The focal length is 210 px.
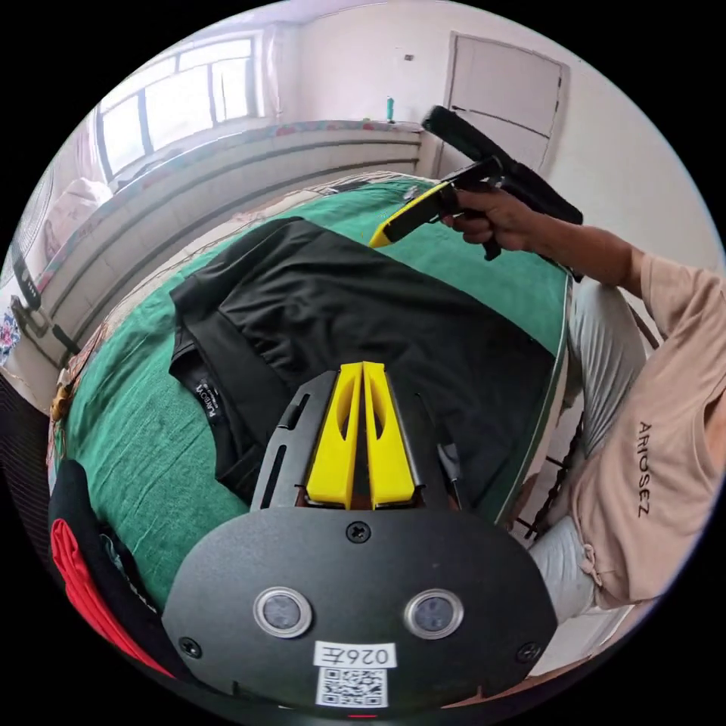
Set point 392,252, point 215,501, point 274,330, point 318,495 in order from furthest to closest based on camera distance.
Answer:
point 392,252, point 274,330, point 215,501, point 318,495

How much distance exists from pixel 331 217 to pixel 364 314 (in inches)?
16.52

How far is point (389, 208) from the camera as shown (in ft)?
1.948

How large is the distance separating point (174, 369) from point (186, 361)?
0.026 m

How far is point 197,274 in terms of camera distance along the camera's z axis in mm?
346

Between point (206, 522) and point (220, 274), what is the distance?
1.426 feet

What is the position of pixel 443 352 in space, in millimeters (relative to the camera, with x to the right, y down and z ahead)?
(107, -26, 285)

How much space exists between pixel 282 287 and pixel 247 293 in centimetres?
7.0

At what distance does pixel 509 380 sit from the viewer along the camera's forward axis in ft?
0.884

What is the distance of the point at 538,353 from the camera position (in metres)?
0.288

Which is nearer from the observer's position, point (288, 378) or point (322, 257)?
point (288, 378)

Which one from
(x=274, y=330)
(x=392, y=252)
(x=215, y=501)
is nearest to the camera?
(x=215, y=501)

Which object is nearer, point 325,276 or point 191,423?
point 191,423

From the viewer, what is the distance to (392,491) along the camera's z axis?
63 mm

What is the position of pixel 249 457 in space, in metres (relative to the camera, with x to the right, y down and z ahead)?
(-0.133, 0.098, 0.209)

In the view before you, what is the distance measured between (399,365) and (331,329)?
0.115 metres

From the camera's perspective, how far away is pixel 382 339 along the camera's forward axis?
1.002 ft

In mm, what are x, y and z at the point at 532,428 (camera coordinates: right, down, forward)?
(242, 84, 250)

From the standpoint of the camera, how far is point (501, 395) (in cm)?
25.9

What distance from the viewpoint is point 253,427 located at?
0.753 feet

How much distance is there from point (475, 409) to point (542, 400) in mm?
145

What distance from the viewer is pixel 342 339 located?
1.004ft

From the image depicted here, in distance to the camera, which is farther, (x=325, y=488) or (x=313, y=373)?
(x=313, y=373)
